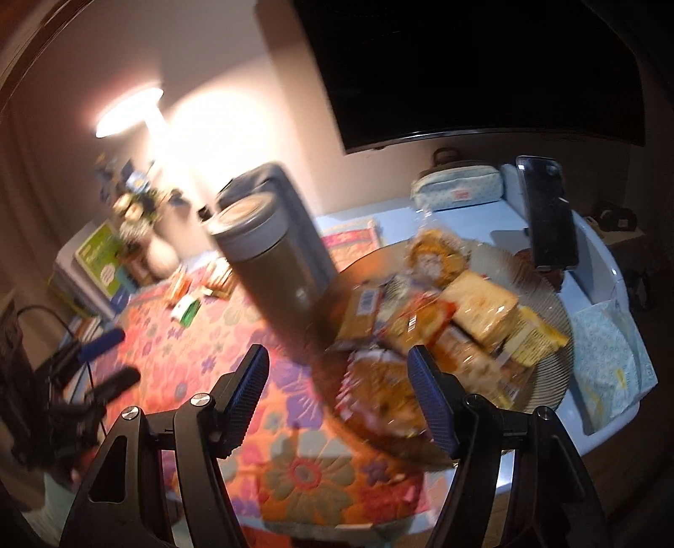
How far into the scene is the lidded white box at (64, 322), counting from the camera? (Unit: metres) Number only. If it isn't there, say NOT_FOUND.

NOT_FOUND

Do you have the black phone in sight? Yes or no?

yes

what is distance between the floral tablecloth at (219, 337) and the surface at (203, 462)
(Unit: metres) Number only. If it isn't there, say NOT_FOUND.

0.392

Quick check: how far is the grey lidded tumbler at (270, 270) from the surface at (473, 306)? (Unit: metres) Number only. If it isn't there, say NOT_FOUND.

0.187

